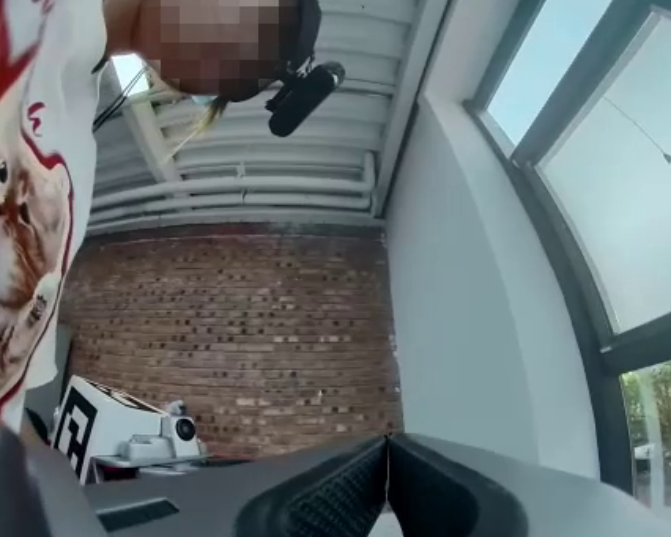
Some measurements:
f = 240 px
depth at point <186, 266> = 1.874 meters
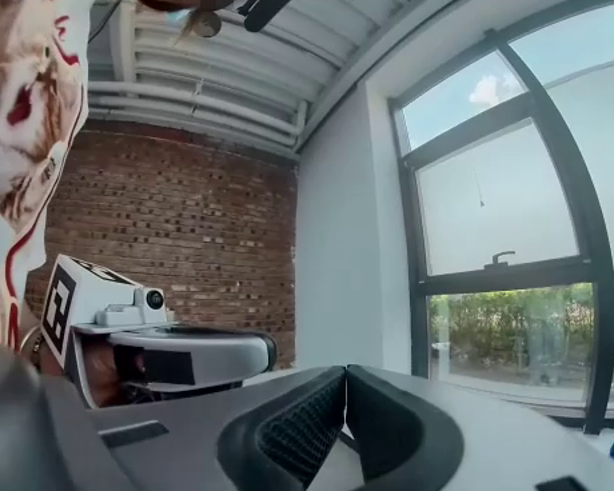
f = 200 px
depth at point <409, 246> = 1.115 meters
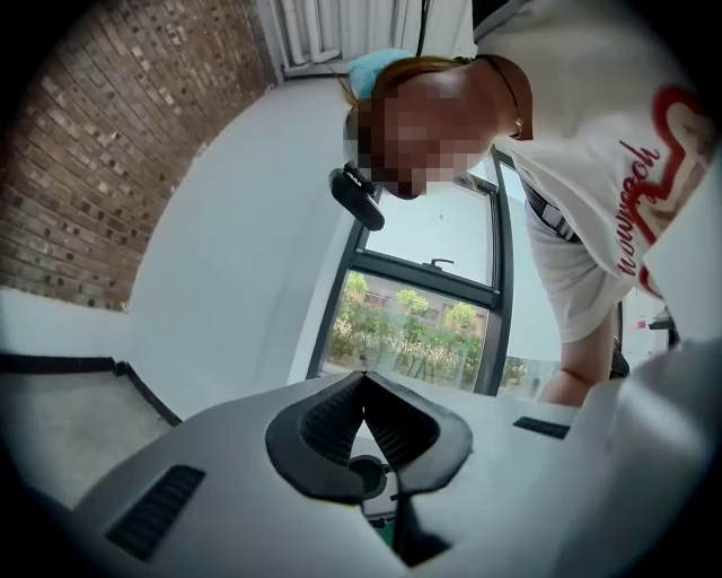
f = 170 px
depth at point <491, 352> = 0.771 meters
